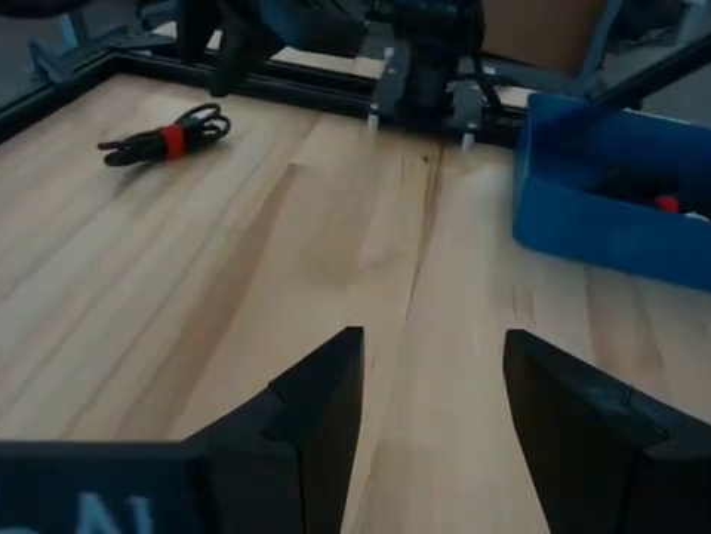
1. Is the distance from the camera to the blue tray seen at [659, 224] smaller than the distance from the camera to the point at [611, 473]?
Nope
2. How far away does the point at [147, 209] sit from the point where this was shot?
40.2 cm
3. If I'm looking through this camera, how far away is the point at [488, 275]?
37.4 cm
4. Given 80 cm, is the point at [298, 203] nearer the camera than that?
Yep
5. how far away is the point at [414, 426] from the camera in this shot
27.5 cm
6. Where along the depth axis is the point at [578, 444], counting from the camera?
7.0 cm
